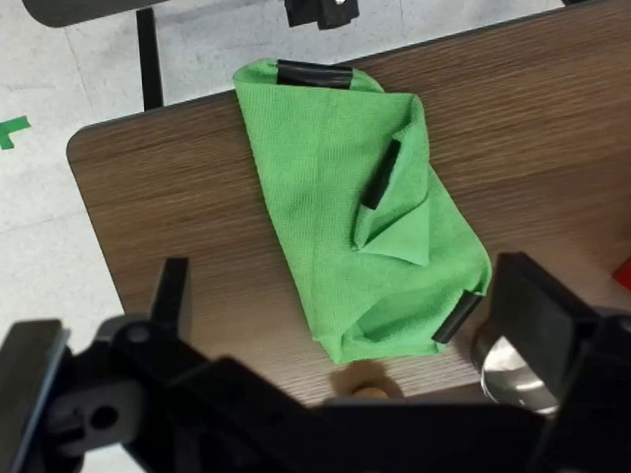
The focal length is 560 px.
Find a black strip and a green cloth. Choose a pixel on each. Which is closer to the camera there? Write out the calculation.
Black strip: pixel (306, 74), depth: about 35.4 cm
Green cloth: pixel (387, 262), depth: about 39.4 cm
Depths: 35.4 < 39.4
Answer: black strip
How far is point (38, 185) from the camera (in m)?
1.130
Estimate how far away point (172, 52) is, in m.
1.036
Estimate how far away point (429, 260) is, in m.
0.400
